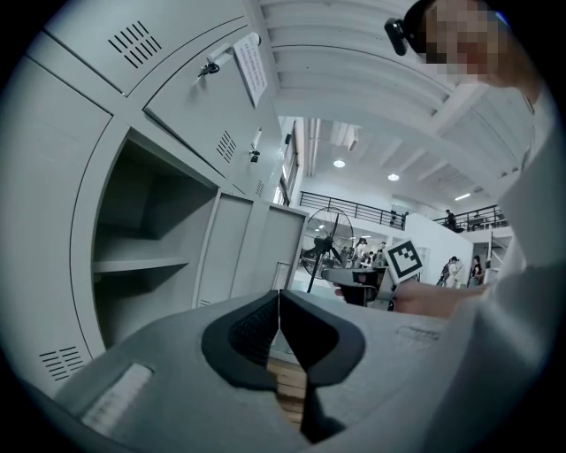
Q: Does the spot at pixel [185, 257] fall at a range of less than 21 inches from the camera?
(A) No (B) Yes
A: (B)
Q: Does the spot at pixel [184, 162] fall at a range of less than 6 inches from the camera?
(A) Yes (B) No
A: (B)
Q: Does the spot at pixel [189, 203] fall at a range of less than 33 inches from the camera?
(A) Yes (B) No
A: (A)
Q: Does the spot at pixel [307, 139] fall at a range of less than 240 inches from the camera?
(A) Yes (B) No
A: (A)
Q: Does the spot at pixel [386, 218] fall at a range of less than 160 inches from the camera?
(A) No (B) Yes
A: (A)
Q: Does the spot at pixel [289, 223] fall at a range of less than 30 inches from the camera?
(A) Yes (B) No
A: (A)
